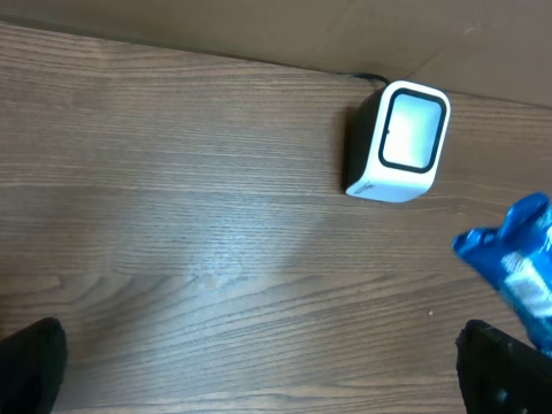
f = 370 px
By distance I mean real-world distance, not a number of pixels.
| range the spot at pixel (512,25) to the spot at pixel (362,336) | 0.378 meters |
| camera range to the spot at pixel (512,25) | 0.408 meters |
| viewer distance to the spot at pixel (16,29) | 0.372 meters |
| farther target (the spot at pixel (108,244), the spot at pixel (362,336)) | the spot at pixel (362,336) |
